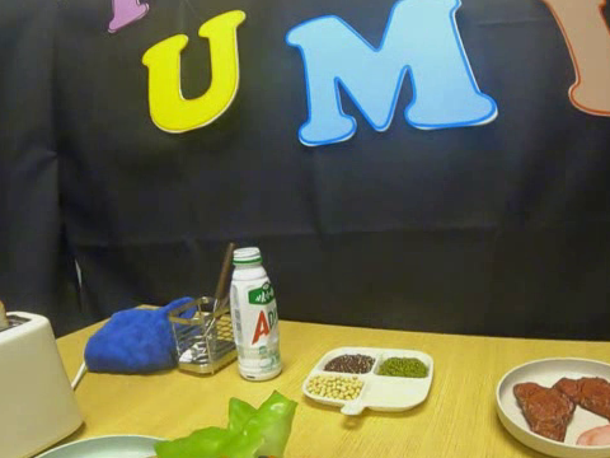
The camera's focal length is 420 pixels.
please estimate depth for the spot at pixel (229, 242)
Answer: Somewhere near 33.7 inches.
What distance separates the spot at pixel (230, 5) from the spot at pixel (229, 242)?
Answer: I get 24.5 inches.
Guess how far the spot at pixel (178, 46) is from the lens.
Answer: Estimated at 34.6 inches.
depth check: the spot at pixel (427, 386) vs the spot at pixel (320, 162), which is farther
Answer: The spot at pixel (320, 162) is deeper.
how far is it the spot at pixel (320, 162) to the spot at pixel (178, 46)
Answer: Looks like 19.8 inches.
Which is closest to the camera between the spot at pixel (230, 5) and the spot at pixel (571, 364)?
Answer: Pretty sure it's the spot at pixel (571, 364).
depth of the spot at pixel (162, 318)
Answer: 25.2 inches, roughly.
